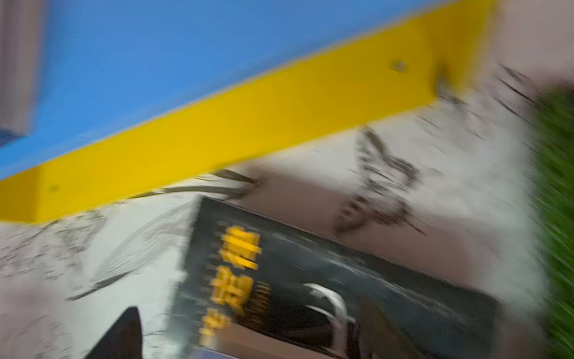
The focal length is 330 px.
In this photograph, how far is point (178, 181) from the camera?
35.4 cm

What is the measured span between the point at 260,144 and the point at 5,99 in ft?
0.679

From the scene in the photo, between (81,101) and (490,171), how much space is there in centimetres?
29.9

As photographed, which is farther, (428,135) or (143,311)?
(143,311)

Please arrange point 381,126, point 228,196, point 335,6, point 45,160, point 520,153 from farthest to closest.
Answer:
point 228,196, point 381,126, point 520,153, point 45,160, point 335,6

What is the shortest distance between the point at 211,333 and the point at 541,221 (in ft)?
0.782

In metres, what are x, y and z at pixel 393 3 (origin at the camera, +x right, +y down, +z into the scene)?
(0.049, -0.078, 0.156)

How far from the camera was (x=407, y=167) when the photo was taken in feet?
0.926

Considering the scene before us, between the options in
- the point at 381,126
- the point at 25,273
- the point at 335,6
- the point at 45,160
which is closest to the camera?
the point at 335,6

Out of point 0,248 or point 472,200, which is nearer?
point 472,200

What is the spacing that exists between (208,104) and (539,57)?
0.283 m

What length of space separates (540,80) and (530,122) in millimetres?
31

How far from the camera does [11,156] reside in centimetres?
23.7

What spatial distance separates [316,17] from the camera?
0.552 ft

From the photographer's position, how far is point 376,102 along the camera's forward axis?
288 mm

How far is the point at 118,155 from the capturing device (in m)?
0.377

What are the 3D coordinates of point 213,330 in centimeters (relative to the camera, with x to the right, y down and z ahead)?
(-5.8, 10.5, 26.5)

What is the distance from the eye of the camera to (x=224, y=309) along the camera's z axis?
0.265 meters

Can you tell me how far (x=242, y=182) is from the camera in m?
0.330

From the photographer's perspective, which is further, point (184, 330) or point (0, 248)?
point (0, 248)

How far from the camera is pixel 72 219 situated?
0.400 meters

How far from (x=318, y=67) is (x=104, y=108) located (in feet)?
0.621

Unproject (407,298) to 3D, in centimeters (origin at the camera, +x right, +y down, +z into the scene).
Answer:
(7.2, 6.7, 22.7)
